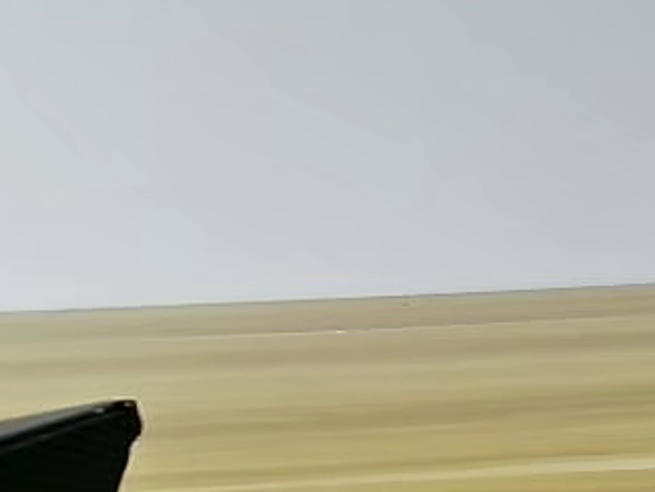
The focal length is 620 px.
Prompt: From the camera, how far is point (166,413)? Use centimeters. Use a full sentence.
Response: Seen from the camera, point (166,413) lies at a depth of 38.3 centimeters.

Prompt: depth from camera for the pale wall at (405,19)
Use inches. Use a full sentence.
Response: The range from the camera to the pale wall at (405,19) is 21.6 inches.

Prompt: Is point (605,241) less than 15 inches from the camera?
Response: no

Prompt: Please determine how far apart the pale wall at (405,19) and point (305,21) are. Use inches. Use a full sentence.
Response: The straight-line distance between the pale wall at (405,19) and point (305,21) is 3.3 inches.

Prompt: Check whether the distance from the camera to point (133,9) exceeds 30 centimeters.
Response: yes

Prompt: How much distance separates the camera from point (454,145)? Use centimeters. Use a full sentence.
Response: Measured from the camera, point (454,145) is 55.5 centimeters away.

